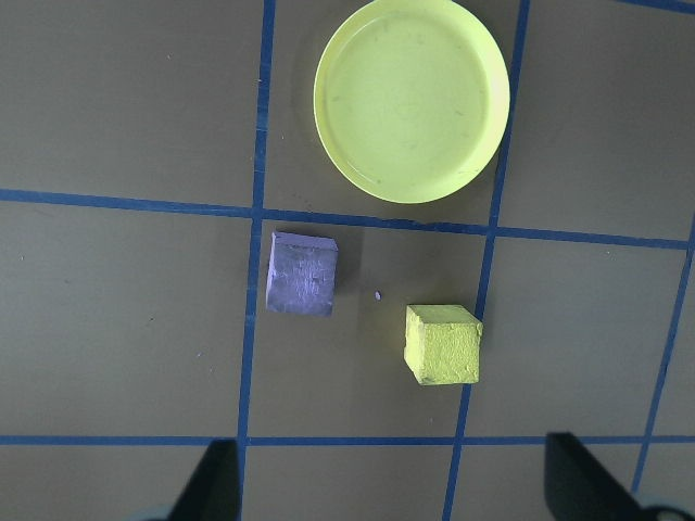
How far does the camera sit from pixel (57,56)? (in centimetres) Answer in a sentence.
I'd say 42 cm.
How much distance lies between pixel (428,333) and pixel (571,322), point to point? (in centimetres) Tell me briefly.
Somewhere around 20 cm.
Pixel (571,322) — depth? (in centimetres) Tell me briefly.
Estimated at 56 cm.
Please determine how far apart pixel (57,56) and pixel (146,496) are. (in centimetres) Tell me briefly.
Roughly 43 cm in a straight line.
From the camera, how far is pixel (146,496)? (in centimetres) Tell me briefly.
Estimated at 52 cm.
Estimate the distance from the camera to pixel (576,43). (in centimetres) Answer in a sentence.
That's 49 cm.
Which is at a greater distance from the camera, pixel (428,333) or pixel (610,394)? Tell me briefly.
pixel (610,394)
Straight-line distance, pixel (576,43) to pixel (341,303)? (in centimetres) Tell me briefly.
Looks like 35 cm.
